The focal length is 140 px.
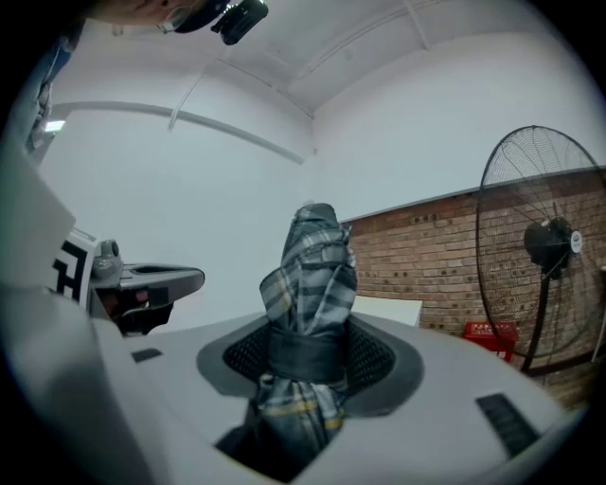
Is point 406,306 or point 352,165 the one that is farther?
point 352,165

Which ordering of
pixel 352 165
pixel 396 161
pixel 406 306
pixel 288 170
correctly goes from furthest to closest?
pixel 288 170 > pixel 352 165 > pixel 396 161 > pixel 406 306

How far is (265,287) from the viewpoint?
95 mm

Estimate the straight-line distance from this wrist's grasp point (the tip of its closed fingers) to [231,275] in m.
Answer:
0.942

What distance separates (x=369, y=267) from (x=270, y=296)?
1293mm

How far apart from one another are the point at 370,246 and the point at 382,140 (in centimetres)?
92.9

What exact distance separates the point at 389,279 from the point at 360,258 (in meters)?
0.332

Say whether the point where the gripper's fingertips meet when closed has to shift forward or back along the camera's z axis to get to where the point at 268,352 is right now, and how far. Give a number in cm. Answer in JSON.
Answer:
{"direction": "back", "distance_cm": 2.1}

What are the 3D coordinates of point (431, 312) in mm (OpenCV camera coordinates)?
(936, 528, 791)

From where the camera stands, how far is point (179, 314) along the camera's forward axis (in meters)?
0.631

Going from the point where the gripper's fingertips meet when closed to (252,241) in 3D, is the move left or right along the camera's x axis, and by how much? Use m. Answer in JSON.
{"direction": "left", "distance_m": 0.386}

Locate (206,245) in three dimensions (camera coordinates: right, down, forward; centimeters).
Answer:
(-62.9, 3.0, 80.8)

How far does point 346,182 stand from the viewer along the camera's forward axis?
4.079ft

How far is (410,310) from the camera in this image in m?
0.669

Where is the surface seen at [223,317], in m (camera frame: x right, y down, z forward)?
(-0.536, 0.506, 0.801)

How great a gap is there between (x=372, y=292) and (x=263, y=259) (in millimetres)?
984

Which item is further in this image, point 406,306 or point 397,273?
point 397,273

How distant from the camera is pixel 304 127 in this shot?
4.963 feet

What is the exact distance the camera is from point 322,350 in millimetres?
76

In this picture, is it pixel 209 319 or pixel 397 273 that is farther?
pixel 397 273

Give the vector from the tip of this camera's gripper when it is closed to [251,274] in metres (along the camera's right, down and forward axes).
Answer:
(-0.383, 0.187, 0.876)

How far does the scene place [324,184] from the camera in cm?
144.3

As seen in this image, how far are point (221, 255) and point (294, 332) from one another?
3.138ft

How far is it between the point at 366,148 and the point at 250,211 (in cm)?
113.1

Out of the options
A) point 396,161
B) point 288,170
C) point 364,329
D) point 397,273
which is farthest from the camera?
point 288,170

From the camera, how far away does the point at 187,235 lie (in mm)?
734

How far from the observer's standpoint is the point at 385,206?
3.232 ft
